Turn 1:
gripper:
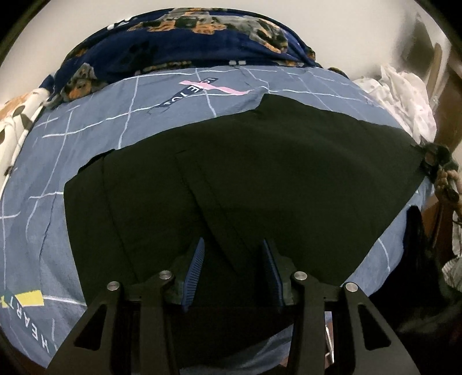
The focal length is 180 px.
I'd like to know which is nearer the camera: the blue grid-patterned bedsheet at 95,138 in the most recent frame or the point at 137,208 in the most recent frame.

Comparing the blue grid-patterned bedsheet at 95,138 in the most recent frame and the point at 137,208 in the most recent frame, the smaller distance from the camera belongs to the point at 137,208 in the most recent frame.

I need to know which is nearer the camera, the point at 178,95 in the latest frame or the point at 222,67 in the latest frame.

Checking the point at 178,95 in the latest frame against the point at 222,67 in the latest frame, the one with less depth is the point at 178,95 in the latest frame.

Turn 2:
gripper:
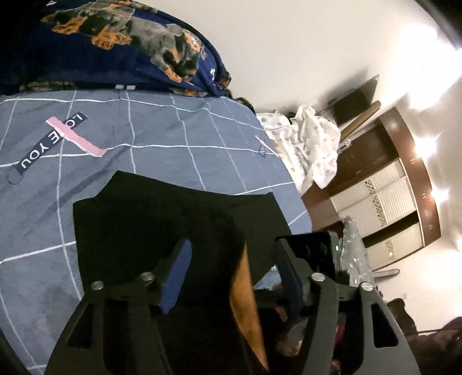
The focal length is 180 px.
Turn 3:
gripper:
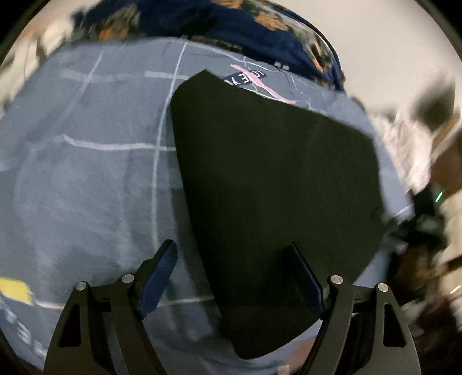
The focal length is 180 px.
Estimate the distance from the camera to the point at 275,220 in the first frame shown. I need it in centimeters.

The range from the camera to the point at 275,220 in the first frame shown is 12.7 cm.

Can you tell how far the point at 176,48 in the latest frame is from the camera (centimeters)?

The point at 176,48 in the latest frame is at a depth of 21.3 cm.

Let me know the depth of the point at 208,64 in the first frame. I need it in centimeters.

The distance between the lens and the point at 208,64 in the first frame is 32.9 cm.

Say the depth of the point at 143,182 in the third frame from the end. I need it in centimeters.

Measured from the camera, the point at 143,182 in the third frame from the end is 12.7 cm away.

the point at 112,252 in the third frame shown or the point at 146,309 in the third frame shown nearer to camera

Of the point at 112,252 in the third frame shown and the point at 146,309 in the third frame shown, the camera is closer to the point at 146,309 in the third frame shown.

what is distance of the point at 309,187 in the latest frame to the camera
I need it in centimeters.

Looking through the camera, the point at 309,187 in the latest frame is about 14.9 cm away.

